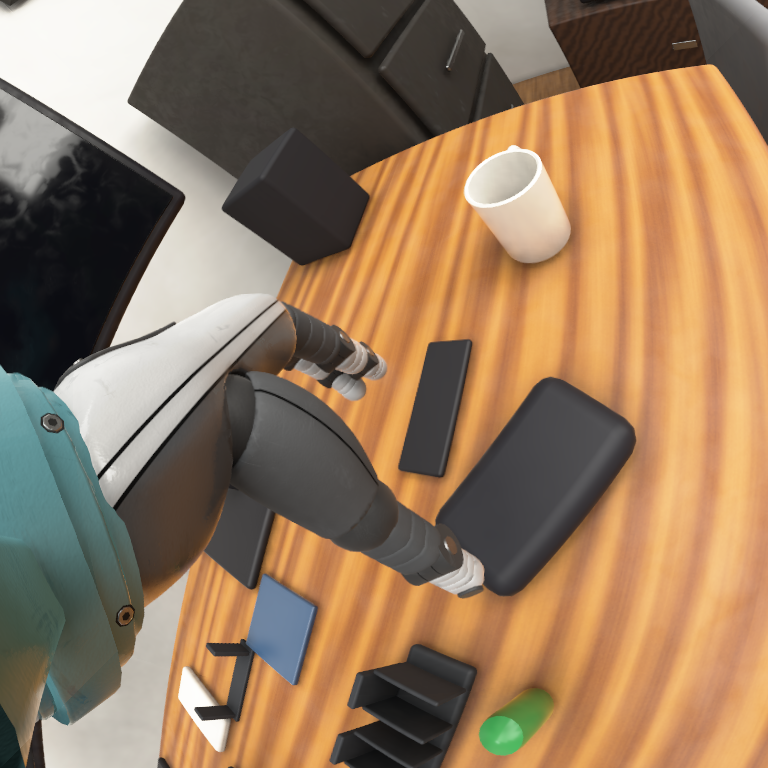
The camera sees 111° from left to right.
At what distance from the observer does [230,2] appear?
1.257 ft

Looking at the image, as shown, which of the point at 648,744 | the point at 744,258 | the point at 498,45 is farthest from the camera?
the point at 498,45

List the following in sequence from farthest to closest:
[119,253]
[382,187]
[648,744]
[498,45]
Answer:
[498,45] > [382,187] > [119,253] > [648,744]

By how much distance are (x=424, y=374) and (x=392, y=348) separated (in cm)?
6.9

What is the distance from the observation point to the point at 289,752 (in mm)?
291

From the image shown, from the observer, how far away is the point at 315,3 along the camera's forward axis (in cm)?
41.4

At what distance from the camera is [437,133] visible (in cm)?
64.3

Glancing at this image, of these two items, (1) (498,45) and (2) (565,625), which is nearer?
(2) (565,625)

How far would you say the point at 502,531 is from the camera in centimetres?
24.1

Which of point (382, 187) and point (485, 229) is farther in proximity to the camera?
point (382, 187)

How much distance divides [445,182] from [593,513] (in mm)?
450

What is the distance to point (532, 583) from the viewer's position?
0.243 m

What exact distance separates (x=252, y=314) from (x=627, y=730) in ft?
1.033

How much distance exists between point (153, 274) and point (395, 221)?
0.619 m

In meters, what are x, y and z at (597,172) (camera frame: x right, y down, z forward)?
(0.225, -0.223, 0.334)

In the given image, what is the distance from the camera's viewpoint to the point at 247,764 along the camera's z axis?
0.312 metres

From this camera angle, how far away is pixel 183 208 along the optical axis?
0.839 m

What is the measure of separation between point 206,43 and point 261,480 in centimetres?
78.0

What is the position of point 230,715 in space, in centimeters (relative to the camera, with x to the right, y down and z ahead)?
(-19.1, 41.3, 34.5)

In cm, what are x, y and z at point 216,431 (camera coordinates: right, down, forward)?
(-3.2, 0.9, 7.0)

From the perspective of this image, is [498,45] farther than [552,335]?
Yes

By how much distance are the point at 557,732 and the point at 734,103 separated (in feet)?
2.014

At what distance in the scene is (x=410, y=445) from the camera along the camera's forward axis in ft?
1.160
